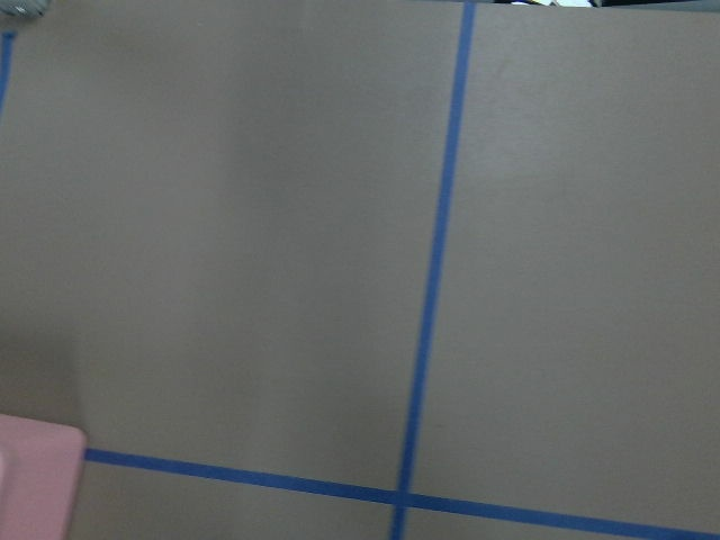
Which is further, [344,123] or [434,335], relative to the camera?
[344,123]

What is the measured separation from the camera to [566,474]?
382mm

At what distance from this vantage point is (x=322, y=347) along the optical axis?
0.410 metres

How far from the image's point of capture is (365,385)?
403 mm

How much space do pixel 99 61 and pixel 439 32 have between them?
29.7 cm

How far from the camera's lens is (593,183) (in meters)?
0.405

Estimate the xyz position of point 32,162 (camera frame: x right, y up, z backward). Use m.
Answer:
(-0.286, 0.092, -0.451)

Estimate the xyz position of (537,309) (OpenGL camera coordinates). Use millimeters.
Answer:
(136, -32, -398)

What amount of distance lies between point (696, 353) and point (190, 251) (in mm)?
400

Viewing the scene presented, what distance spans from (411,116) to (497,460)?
0.278 metres

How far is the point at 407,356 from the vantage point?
40.3 cm

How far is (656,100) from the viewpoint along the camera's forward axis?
408 mm

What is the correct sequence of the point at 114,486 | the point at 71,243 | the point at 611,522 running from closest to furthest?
the point at 611,522 → the point at 114,486 → the point at 71,243

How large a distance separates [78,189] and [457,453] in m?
0.381

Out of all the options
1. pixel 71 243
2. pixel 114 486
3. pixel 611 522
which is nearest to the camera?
pixel 611 522

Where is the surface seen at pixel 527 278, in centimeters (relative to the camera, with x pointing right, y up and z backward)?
(12.9, -0.8, -40.1)

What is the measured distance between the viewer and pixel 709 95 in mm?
405

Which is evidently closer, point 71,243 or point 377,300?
point 377,300

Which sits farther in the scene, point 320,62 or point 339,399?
point 320,62

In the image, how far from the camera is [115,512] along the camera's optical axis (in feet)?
1.334

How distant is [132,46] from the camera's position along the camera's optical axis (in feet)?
1.494

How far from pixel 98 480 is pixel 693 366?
0.465 metres

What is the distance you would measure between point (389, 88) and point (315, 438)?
28.8cm
